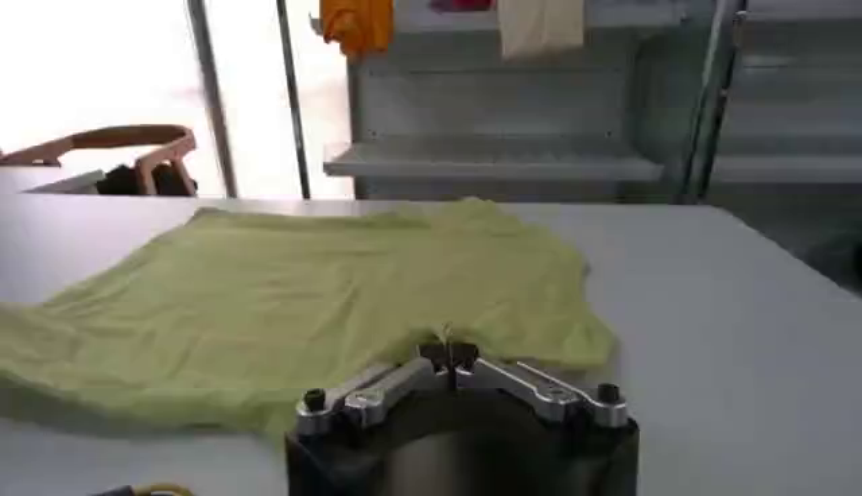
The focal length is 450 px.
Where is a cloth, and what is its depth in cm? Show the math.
Location: (540, 23)
Edges: (500, 29), (583, 29)
Apparent size = 583 - 500 = 83 px
Actual size ~ 19.4 cm
Depth = focal length * actual size / apparent size = 450 * 19.4 / 83 = 105.2 cm
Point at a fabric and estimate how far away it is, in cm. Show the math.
Location: (357, 20)
Edges: (322, 28), (392, 28)
Apparent size = 392 - 322 = 70 px
Actual size ~ 18.0 cm
Depth = focal length * actual size / apparent size = 450 * 18.0 / 70 = 115.7 cm
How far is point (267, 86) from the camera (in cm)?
180.8
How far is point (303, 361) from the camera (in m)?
0.334
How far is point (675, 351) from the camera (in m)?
0.336
